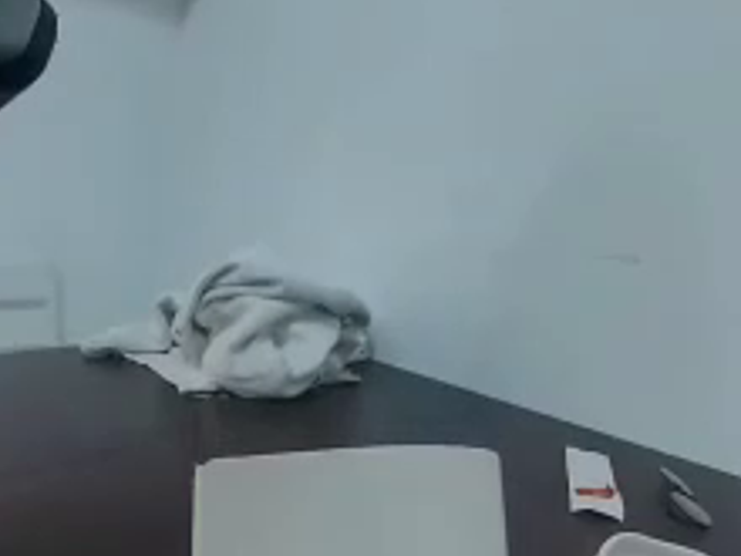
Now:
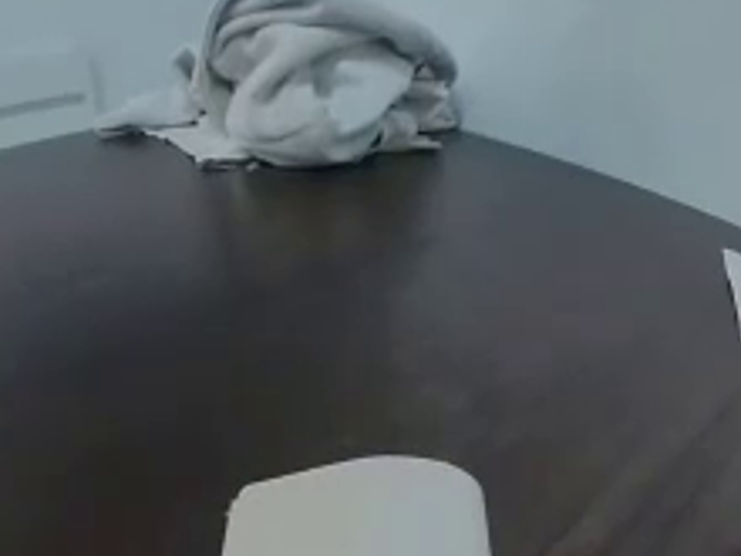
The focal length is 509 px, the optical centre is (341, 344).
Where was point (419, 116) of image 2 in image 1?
[344, 356]
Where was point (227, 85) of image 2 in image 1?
[204, 332]
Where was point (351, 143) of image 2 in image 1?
[300, 383]
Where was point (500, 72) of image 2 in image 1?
[402, 310]
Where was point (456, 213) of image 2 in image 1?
[377, 437]
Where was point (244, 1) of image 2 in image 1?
[225, 277]
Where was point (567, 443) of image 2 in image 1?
out of view
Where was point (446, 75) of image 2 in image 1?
[362, 322]
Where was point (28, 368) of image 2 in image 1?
[118, 544]
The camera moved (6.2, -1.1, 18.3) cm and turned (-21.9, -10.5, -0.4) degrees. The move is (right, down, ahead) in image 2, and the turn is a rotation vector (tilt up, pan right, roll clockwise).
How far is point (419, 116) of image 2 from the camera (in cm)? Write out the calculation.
Match in image 1: (344, 356)
Lens distortion: too large to triangulate
Estimated depth ≈ 60.6 cm
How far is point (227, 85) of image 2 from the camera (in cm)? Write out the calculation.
Match in image 1: (204, 332)
Lens distortion: too large to triangulate
Estimated depth ≈ 56.4 cm
